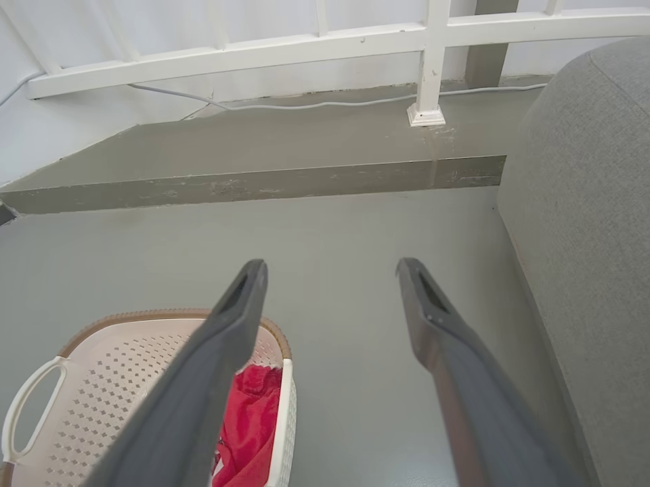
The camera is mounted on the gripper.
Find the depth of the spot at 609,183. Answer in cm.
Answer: 26.6 cm
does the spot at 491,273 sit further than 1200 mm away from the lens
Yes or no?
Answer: no
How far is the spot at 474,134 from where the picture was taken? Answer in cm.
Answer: 66.3 cm
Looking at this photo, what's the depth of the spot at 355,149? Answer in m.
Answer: 0.677 m
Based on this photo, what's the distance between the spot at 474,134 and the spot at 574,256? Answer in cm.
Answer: 43.5 cm
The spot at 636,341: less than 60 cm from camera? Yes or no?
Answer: yes
